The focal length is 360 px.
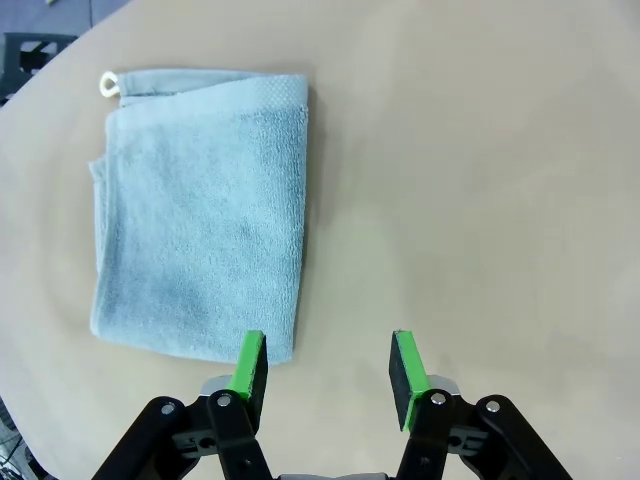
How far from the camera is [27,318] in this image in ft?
1.169

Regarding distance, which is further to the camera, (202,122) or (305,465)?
(305,465)

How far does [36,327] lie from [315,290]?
38.4 cm

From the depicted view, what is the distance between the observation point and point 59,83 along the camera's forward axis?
26.4 centimetres

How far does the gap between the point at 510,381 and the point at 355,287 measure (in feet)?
0.449

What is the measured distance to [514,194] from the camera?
0.202 metres

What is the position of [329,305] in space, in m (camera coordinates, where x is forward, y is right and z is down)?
(0.248, 0.005, 0.039)

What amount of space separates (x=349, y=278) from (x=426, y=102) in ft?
0.404

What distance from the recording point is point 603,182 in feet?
0.601

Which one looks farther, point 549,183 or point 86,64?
point 86,64

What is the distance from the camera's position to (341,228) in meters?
0.233

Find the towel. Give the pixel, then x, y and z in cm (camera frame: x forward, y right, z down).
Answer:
(201,210), at (24.8, -8.6, -2.7)

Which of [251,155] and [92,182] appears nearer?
[251,155]

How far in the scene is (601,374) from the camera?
0.209 m

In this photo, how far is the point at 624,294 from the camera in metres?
0.194

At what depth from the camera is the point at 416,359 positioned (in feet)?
0.387

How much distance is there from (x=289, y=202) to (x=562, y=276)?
0.618 ft

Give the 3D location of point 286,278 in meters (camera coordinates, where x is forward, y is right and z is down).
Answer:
(0.242, -0.024, 0.020)
